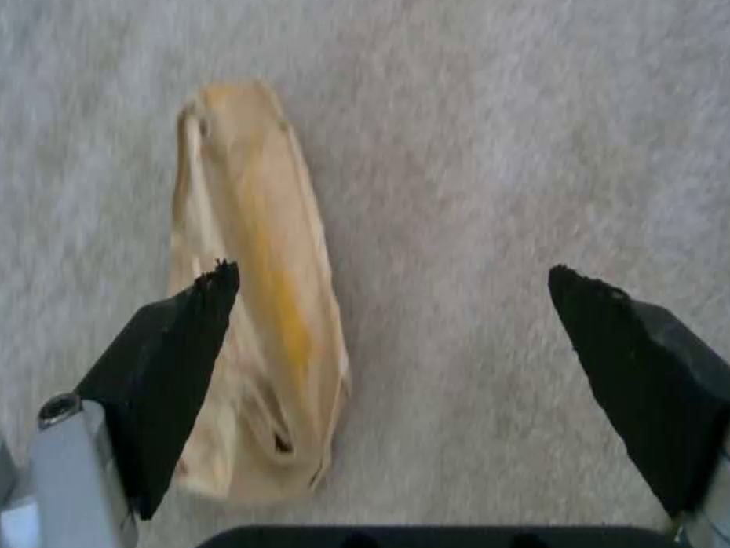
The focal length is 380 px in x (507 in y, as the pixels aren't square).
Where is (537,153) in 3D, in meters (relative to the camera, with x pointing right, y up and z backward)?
(0.119, 0.062, -0.262)

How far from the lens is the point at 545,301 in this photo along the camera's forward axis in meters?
0.242

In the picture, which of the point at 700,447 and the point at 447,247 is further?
the point at 447,247

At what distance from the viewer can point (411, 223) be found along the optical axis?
0.251 m

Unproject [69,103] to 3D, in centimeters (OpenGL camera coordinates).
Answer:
(-20.5, 8.9, -26.4)

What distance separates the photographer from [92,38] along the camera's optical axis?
27.4 cm

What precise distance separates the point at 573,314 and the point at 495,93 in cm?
19.1

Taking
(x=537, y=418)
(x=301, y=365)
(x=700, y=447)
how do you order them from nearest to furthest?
(x=700, y=447) < (x=301, y=365) < (x=537, y=418)

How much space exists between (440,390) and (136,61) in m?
0.270

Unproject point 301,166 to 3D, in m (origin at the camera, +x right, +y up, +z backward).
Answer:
(-0.037, 0.048, -0.226)

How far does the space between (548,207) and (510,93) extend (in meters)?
0.068

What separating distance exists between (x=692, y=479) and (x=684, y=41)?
0.310 meters

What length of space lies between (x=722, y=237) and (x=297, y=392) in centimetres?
28.6

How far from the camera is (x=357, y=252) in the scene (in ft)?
0.811

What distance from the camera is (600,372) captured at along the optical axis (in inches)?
3.99

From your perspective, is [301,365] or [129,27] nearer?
[301,365]

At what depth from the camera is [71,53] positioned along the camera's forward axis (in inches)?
10.68

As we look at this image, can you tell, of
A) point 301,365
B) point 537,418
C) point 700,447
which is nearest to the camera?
point 700,447

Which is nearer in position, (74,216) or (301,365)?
(301,365)

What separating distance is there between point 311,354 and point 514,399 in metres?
0.128

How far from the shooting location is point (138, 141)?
260 millimetres

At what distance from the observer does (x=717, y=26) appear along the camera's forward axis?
28.2cm

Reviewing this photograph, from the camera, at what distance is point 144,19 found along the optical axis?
10.92 inches
